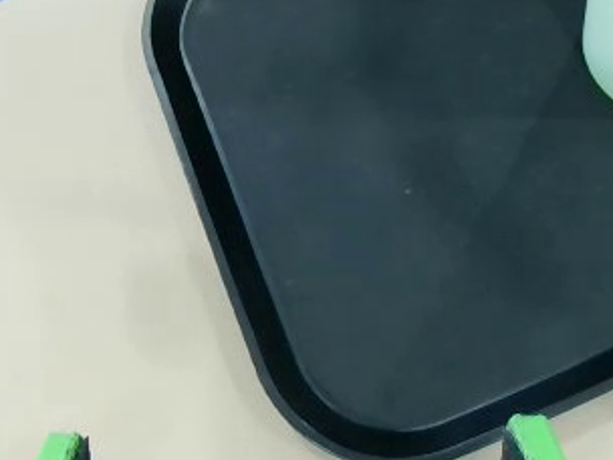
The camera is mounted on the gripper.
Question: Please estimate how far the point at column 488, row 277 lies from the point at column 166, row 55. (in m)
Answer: 0.17 metres.

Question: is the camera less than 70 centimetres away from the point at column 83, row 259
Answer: Yes.

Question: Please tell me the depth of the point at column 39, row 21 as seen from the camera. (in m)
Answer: 0.36 metres.

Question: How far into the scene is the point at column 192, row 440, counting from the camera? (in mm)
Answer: 294 millimetres.

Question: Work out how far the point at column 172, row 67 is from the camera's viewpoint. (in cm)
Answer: 33 centimetres.

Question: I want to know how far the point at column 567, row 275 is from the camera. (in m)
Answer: 0.28 metres.

